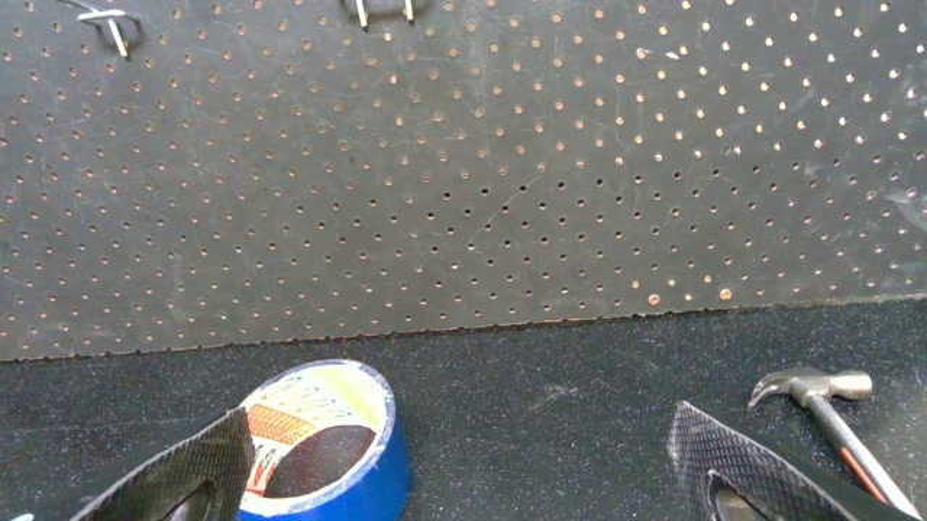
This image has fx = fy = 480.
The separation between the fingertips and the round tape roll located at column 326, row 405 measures 20.2 centimeters.
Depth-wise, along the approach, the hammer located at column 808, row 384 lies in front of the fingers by 13.1 centimeters.
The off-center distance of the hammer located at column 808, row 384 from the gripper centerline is 19.2 centimeters to the right.
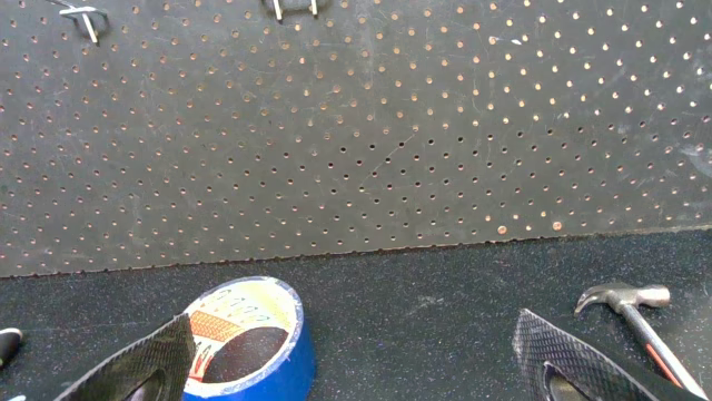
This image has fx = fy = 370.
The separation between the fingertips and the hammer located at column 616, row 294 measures 25.5 centimeters.
